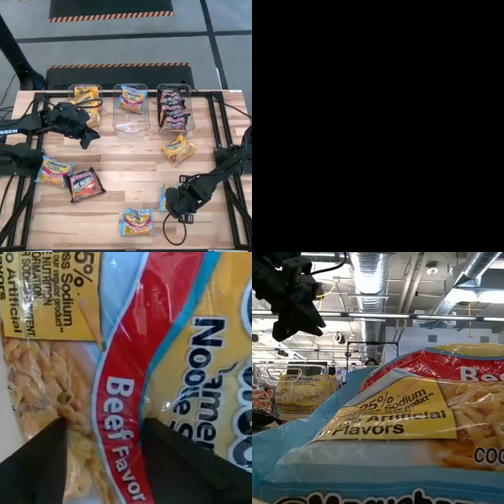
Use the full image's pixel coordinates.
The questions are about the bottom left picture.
**the depth at the light-blue beef packet at (147,335) (inches)? Just the number.**
3.6

**How far does the camera sit from the point at (64,301) (inches)? Just the number.**
3.4

**How far are the point at (58,397) and the light-blue beef packet at (147,335) from each other (inches)? Just the number.**
1.4

**Work out how far the point at (3,458) is from the point at (163,375). I need it in inches. Just the number.**
3.3

**Of the point at (58,397) and the point at (3,458), which has the smaller depth?**
point at (58,397)

**From where this photo was taken, how far away is the point at (7,256) (inches)? Just the number.**
3.3

